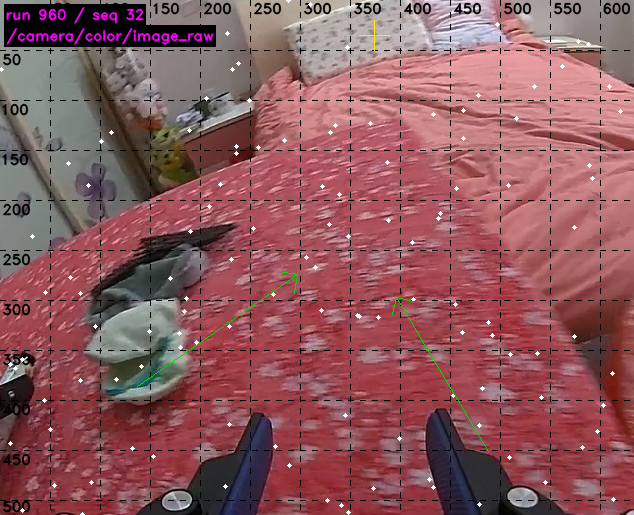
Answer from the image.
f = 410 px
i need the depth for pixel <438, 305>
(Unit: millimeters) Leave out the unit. 208
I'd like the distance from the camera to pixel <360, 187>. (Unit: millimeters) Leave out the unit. 335
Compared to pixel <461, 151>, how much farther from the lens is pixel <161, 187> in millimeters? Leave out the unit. 1446
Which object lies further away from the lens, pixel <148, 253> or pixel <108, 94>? pixel <108, 94>
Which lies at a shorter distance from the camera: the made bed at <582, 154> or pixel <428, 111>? made bed at <582, 154>
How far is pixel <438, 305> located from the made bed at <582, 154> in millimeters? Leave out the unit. 828
